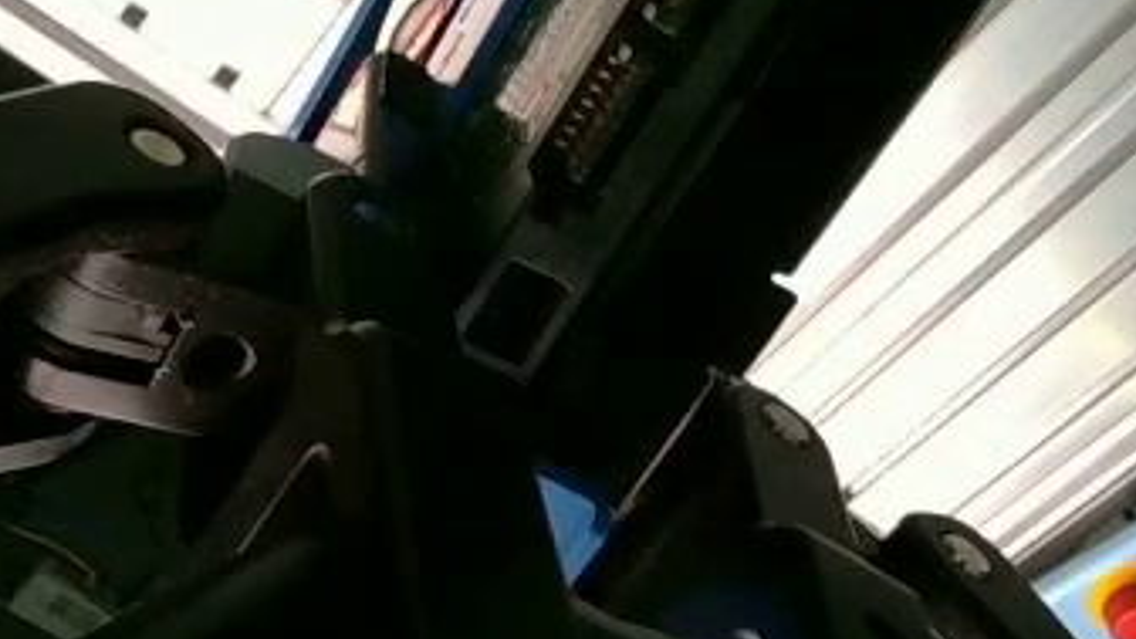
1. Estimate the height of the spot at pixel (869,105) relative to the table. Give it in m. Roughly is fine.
0.35 m
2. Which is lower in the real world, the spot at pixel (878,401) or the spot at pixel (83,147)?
the spot at pixel (878,401)
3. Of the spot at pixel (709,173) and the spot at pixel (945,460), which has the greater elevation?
the spot at pixel (709,173)
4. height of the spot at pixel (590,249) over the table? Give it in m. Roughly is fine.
0.35 m
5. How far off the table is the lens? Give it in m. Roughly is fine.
0.46 m
